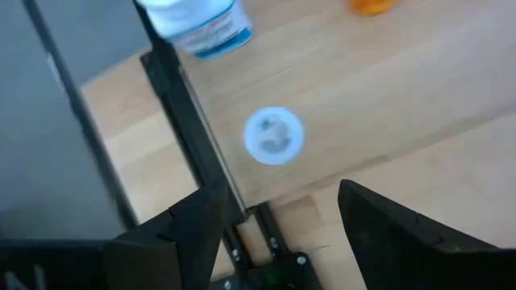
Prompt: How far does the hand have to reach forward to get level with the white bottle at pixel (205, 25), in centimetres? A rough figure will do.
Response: 5 centimetres

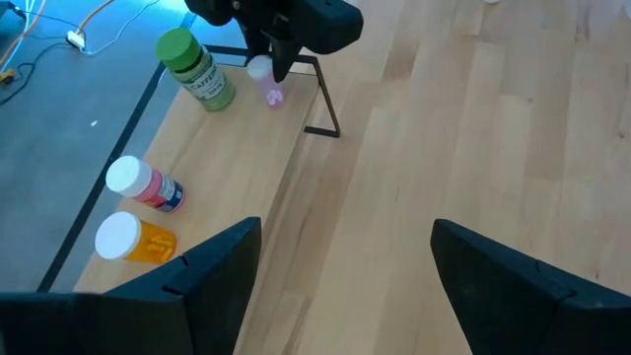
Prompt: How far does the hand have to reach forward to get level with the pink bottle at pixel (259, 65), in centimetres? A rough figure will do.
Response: 27 centimetres

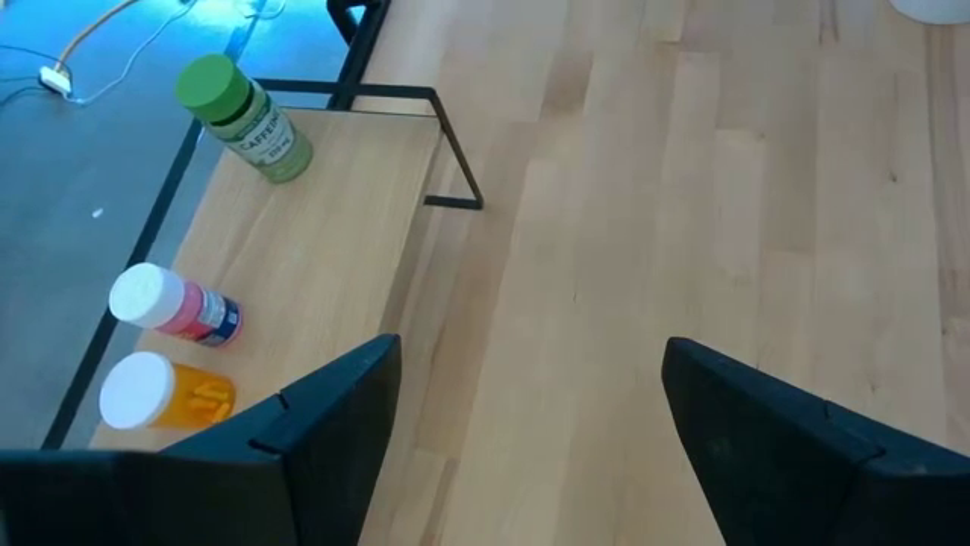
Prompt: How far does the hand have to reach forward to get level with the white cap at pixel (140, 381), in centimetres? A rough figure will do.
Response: 15 centimetres

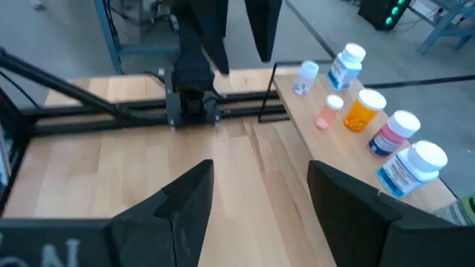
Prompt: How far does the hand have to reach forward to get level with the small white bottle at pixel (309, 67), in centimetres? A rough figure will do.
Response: 36 centimetres

